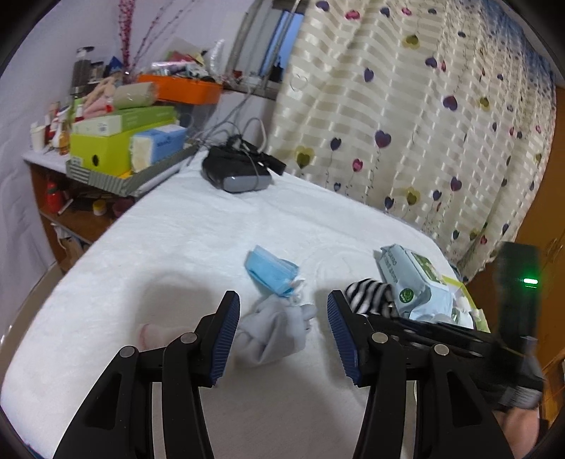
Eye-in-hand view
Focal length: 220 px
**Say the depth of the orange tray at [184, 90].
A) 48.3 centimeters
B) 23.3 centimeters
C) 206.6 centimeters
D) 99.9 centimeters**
A) 48.3 centimeters

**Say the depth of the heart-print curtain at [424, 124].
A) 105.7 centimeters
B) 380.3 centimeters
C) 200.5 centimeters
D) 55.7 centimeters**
D) 55.7 centimeters

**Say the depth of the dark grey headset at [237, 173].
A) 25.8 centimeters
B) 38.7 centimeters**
B) 38.7 centimeters

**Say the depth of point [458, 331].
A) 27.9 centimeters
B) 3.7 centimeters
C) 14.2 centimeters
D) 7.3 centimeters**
C) 14.2 centimeters

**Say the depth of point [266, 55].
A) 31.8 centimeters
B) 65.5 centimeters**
B) 65.5 centimeters

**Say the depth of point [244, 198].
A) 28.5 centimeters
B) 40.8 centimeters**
B) 40.8 centimeters

